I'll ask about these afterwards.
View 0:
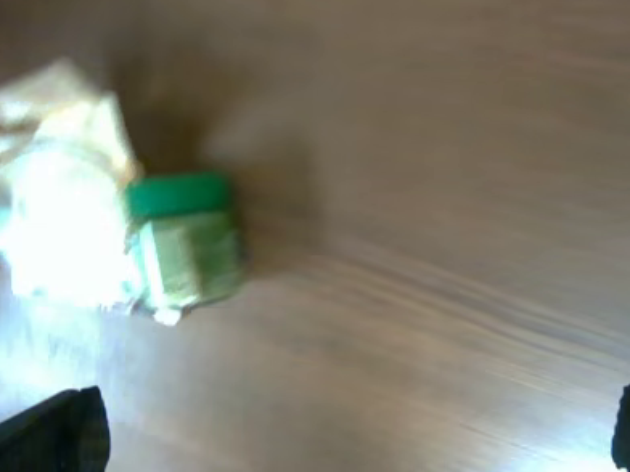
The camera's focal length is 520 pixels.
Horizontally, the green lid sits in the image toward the left.
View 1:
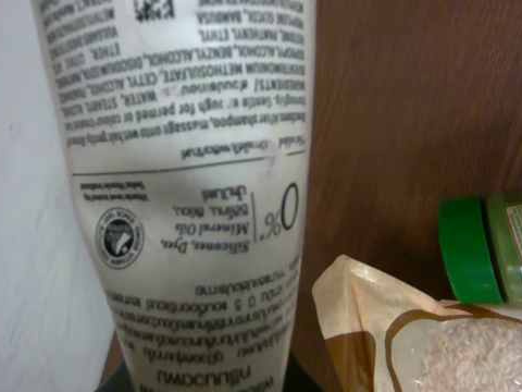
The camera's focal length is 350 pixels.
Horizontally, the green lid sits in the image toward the right.
